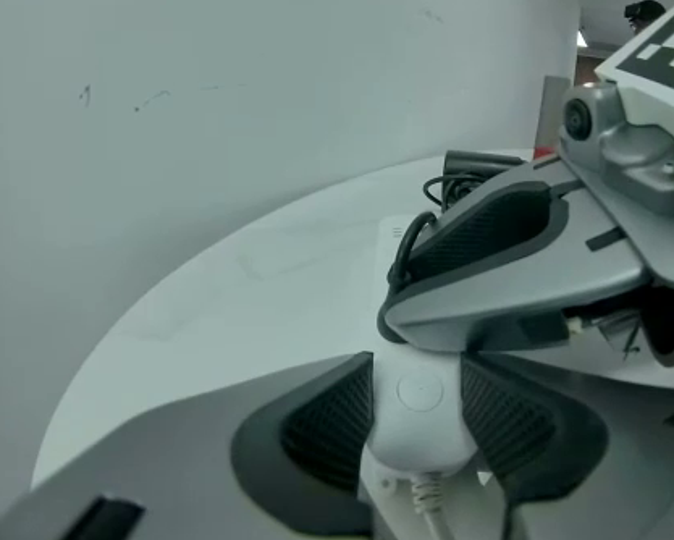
Q1. Which is closer to where the photo was taken from, the surface at (364, 80) or the surface at (364, 286)?
A1. surface at (364, 286)

Q2. How far away from the viewer does the surface at (299, 299) sit (mm)? Digits only.
A2. 214

Q3. For the surface at (294, 173) and the surface at (210, 143), how much farther from the camera is the first (mm)? Digits only.
A3. 84

Q4. Not the pixel distance, the real one: how far is the surface at (294, 173) from the surface at (299, 299) (mm)? Digits only.
A4. 237

Q5. Camera-to-surface at (307, 210) range (mm)? Digits only.
A5. 344

Q6. How far back from the lens is the surface at (433, 34) (mm)? Digits only.
A6. 340

Q7. What's the distance between the surface at (433, 34) and the surface at (210, 143) (mm)? Digits only.
A7. 479

